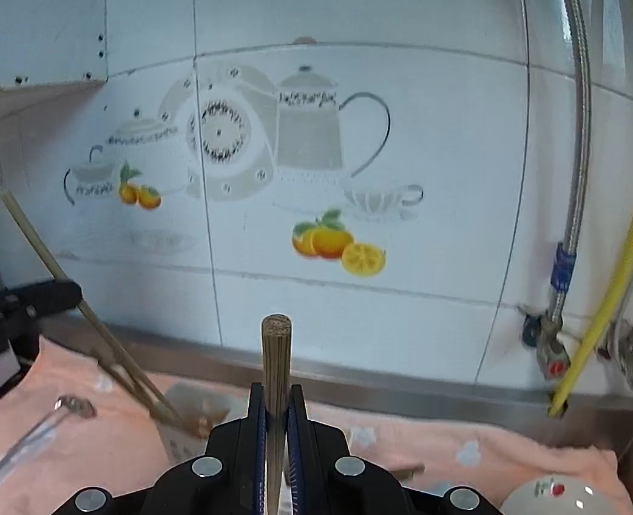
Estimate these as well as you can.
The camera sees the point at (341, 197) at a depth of 36.6 cm.
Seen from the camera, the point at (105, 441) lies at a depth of 41.7 cm.
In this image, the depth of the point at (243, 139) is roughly 36.4 cm.
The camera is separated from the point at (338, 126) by 34.1 cm.
